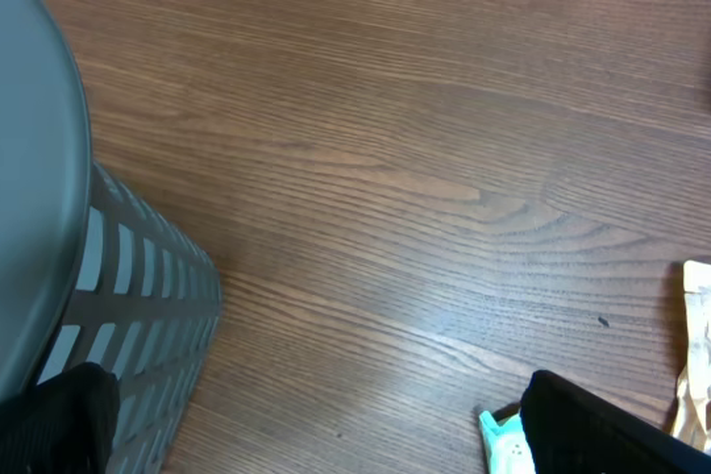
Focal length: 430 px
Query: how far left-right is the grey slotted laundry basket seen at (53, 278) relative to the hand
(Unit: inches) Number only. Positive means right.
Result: -2.0
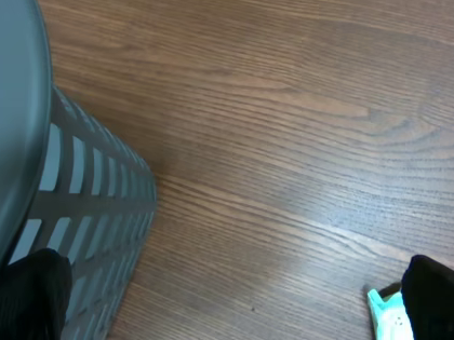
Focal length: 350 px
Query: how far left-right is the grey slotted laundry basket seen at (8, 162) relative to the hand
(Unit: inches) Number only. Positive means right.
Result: -2.1
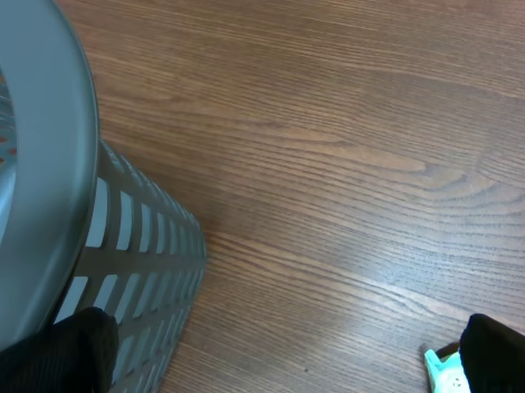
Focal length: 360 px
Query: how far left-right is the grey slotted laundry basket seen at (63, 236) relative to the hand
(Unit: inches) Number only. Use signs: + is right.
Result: -1.9
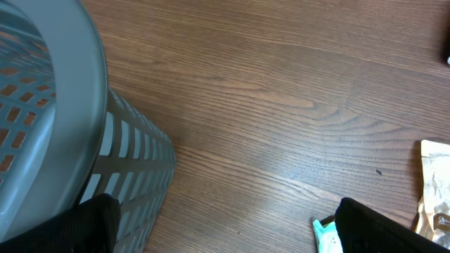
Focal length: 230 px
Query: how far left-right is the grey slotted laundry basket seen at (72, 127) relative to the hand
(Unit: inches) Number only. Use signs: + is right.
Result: -2.2
